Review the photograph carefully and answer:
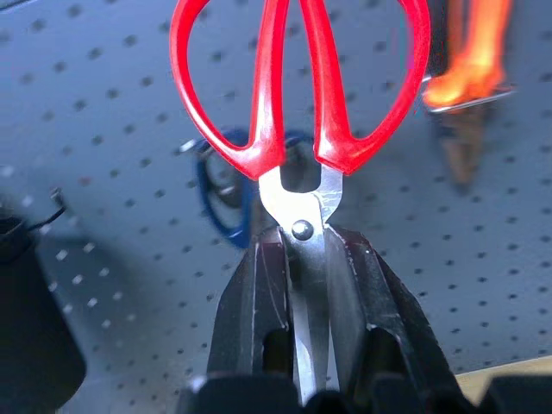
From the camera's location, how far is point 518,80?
7.82 inches

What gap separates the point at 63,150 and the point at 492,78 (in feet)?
0.916

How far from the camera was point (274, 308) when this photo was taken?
0.219ft

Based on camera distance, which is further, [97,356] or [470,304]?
[97,356]

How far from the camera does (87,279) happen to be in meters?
0.277

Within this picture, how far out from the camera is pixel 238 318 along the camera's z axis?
67 millimetres

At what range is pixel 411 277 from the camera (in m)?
0.267

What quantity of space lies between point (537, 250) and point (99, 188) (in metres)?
0.329

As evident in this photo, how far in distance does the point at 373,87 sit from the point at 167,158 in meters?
0.141

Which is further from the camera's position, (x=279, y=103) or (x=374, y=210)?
(x=374, y=210)

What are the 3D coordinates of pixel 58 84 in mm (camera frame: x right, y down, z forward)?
(-140, -80, 215)

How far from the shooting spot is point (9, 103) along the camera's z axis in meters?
0.221

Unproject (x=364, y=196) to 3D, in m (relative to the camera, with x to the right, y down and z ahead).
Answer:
(0.062, -0.009, 0.238)

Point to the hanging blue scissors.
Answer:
(220,202)

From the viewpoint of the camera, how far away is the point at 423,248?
25.5cm

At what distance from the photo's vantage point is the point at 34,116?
0.224 m

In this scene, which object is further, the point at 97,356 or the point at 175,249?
the point at 97,356

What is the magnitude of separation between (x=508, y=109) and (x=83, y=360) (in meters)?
0.328
